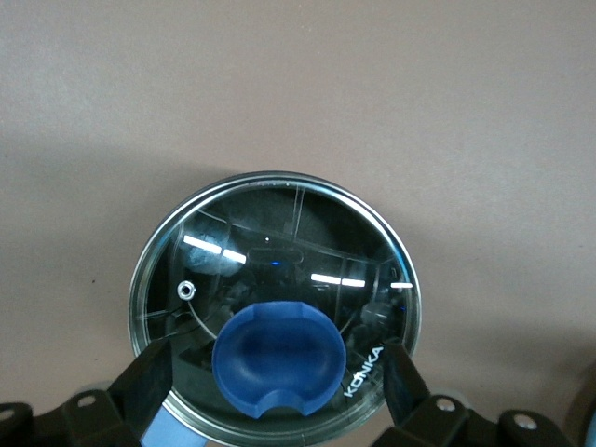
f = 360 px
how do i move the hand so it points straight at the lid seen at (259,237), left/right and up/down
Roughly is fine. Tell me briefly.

17 mm to the left and 49 mm up, roughly.

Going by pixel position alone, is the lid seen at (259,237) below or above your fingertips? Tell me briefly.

The lid seen at (259,237) appears above the fingertips in the photo.

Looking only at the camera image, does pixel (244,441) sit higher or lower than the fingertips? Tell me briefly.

Pixel (244,441) is lower in the camera image.

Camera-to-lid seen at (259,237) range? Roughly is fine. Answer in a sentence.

It's 233 mm away.

